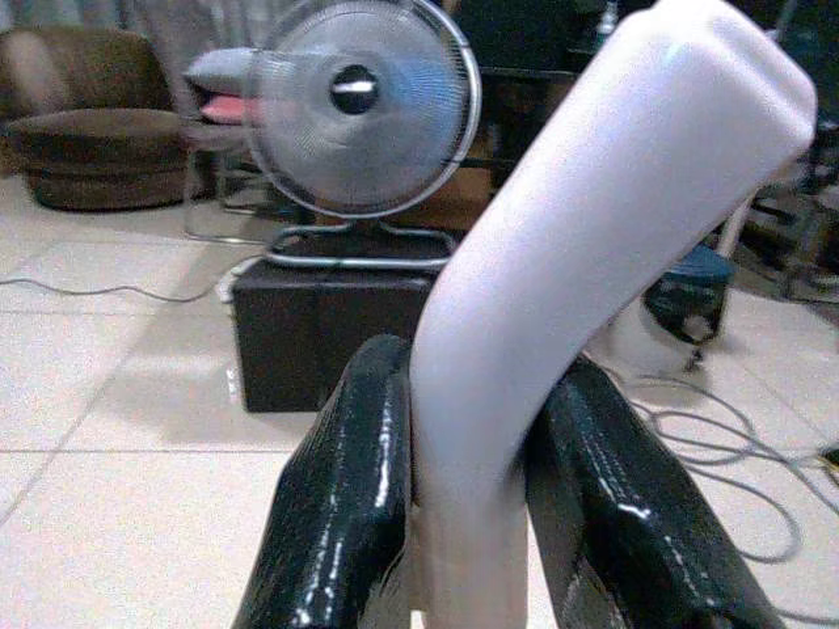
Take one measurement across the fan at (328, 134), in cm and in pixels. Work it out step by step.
Real size ≈ 40.6 cm
Opposite edges: (248, 134), (473, 134)
Apparent size = 473 - 248 = 225 px
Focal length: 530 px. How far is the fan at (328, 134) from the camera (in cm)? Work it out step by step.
Depth = focal length * real size / apparent size = 530 * 40.6 / 225 = 95.6 cm
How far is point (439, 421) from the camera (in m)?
0.072
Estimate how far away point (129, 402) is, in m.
1.049
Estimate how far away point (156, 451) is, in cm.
94.7
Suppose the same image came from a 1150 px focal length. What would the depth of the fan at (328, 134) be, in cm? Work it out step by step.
Depth = focal length * real size / apparent size = 1150 * 40.6 / 225 = 207.5 cm
